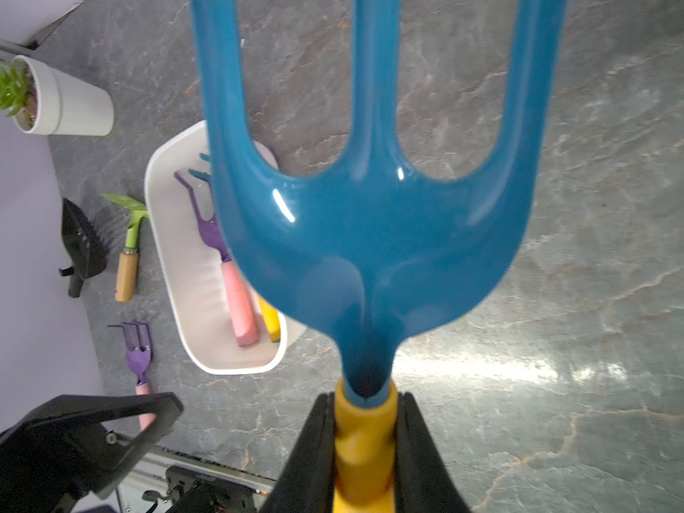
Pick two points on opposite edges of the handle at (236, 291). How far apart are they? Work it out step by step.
True size: about 9.9 cm
Endpoints: (229, 261), (249, 345)
Size in pixels = sqrt((249 - 229)^2 + (345 - 261)^2) = 86 px
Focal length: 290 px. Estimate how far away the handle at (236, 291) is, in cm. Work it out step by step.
Depth = focal length * true size / size in pixels = 290 * 9.9 / 86 = 33.4 cm
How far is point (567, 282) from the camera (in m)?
0.23
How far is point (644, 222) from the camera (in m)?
0.21
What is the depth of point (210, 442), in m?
0.45
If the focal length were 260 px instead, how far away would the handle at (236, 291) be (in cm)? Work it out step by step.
Depth = focal length * true size / size in pixels = 260 * 9.9 / 86 = 29.9 cm
